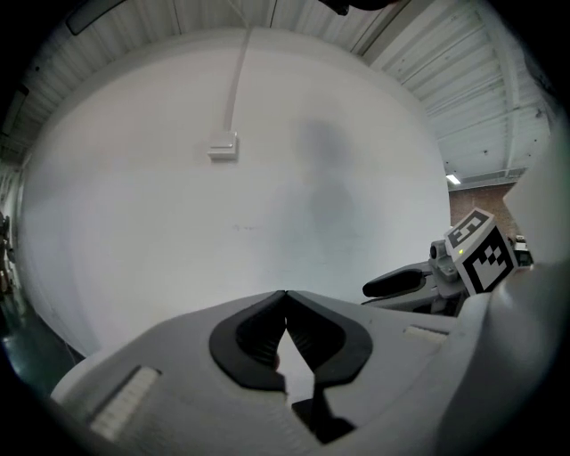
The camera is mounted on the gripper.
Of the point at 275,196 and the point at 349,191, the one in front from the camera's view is the point at 275,196.
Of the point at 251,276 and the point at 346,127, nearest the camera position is the point at 251,276.
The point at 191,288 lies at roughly 14 in from the camera.
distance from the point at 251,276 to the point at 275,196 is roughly 11 in
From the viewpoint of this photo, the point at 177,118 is 13 in away.
